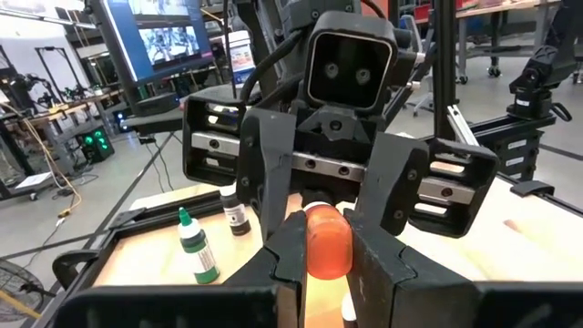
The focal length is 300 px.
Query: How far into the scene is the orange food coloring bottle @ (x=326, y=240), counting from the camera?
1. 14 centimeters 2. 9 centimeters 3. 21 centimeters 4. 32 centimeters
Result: 2.
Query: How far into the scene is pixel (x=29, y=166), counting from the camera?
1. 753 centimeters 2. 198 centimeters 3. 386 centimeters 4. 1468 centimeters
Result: 3.
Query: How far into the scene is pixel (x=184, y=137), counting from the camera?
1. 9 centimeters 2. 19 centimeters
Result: 2.
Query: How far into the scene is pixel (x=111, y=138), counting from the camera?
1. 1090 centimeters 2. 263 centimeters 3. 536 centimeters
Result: 3.
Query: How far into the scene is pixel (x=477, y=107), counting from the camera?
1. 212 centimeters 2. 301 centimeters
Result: 2.
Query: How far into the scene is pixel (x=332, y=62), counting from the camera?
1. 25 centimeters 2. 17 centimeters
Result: 2.
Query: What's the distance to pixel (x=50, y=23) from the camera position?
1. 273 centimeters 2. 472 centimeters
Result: 2.
